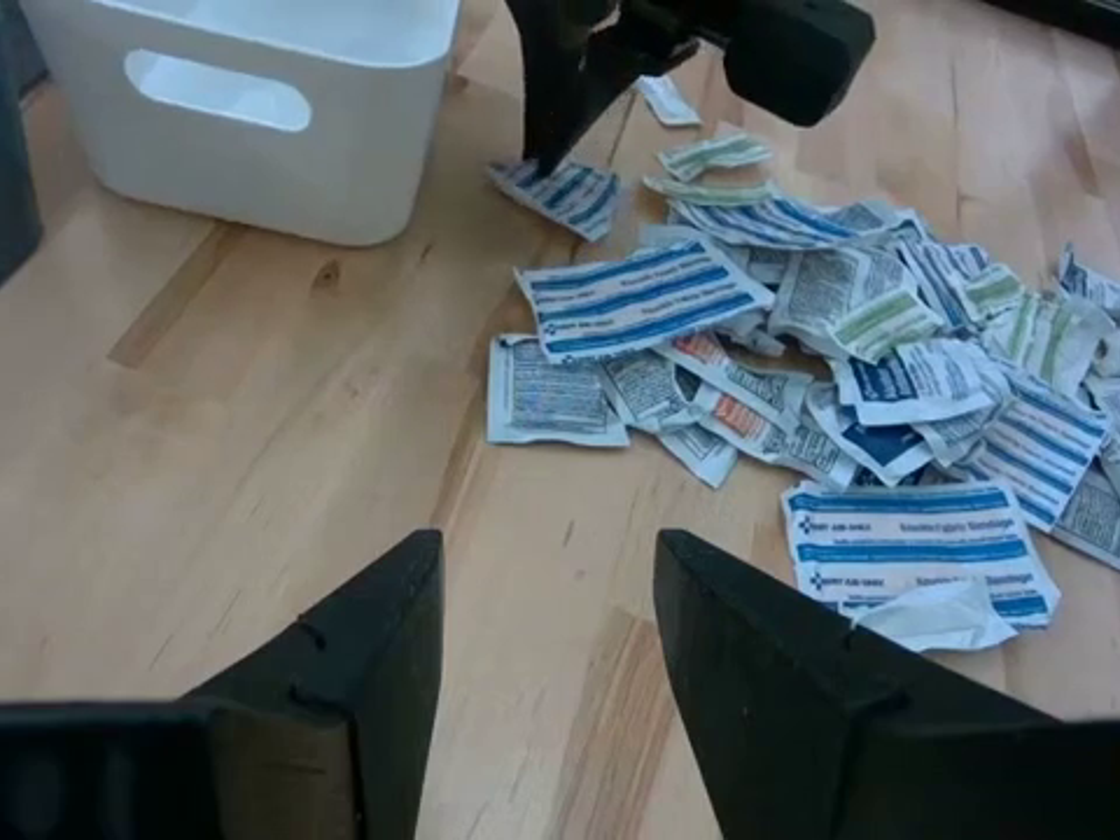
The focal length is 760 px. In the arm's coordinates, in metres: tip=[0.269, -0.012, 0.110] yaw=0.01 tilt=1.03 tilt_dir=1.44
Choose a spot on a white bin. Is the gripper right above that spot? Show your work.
White bin: at (306, 96)
Going straight down, the gripper lands at: (433, 749)
Offset right in the picture ≈ -0.056 m
Offset up in the picture ≈ 0.161 m
Picture right, in the arm's axes = (cos(yaw), sin(yaw)) = (cos(0.01), sin(0.01)) = (1.000, 0.010)
Picture up, in the arm's axes = (-sin(yaw), cos(yaw)) = (-0.010, 1.000)
Move = offset right * picture right + offset up * picture up = -0.056 * (1.000, 0.010) + 0.161 * (-0.010, 1.000) = (-0.058, 0.160) m
Target = tip + move = (0.269, -0.012) + (-0.058, 0.160) = (0.211, 0.148) m
Distance to move = sqrt((-0.058)^2 + 0.160^2) = 0.170 m
Lined up (within 0.02 m)? 0.170 >= 0.02, so no
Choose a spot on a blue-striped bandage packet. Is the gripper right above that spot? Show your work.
Blue-striped bandage packet: at (612, 306)
Going straight down, the gripper lands at: (433, 749)
Offset right in the picture ≈ 0.057 m
Offset up in the picture ≈ 0.154 m
Picture right, in the arm's axes = (cos(yaw), sin(yaw)) = (cos(0.01), sin(0.01)) = (1.000, 0.010)
Picture up, in the arm's axes = (-sin(yaw), cos(yaw)) = (-0.010, 1.000)
Move = offset right * picture right + offset up * picture up = 0.057 * (1.000, 0.010) + 0.154 * (-0.010, 1.000) = (0.055, 0.155) m
Target = tip + move = (0.269, -0.012) + (0.055, 0.155) = (0.324, 0.143) m
Distance to move = sqrt(0.055^2 + 0.155^2) = 0.164 m
Lined up (within 0.02 m)? 0.164 >= 0.02, so no
